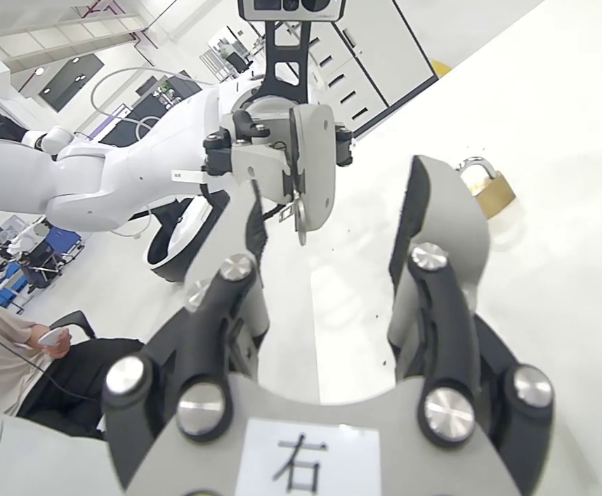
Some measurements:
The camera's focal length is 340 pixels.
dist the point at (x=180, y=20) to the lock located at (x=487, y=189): 674.0 cm.
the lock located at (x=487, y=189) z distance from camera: 27.9 cm.
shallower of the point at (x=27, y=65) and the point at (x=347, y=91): The point at (x=347, y=91).
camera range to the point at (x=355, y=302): 36.0 cm.
